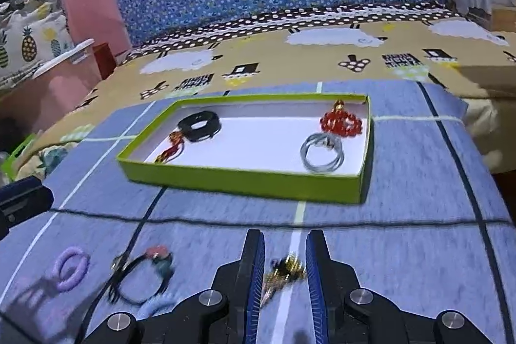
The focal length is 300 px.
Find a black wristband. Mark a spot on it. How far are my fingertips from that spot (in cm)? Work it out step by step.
Where the fingertips would meet: pixel (285, 247), depth ≈ 12.9 cm
Black wristband: pixel (207, 131), depth ≈ 37.9 cm
Ahead = object depth - fingertip depth = 37.9 - 12.9 = 25.0 cm
Right of the fingertips ≈ -9.8 cm
Down from the fingertips ≈ -8.0 cm
Straight-line distance = sqrt(ahead^2 + right^2 + down^2) = sqrt(25.0^2 + (-9.8)^2 + (-8.0)^2) = 28.0 cm
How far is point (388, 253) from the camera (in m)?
0.207
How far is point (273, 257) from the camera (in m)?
0.223
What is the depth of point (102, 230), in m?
0.273
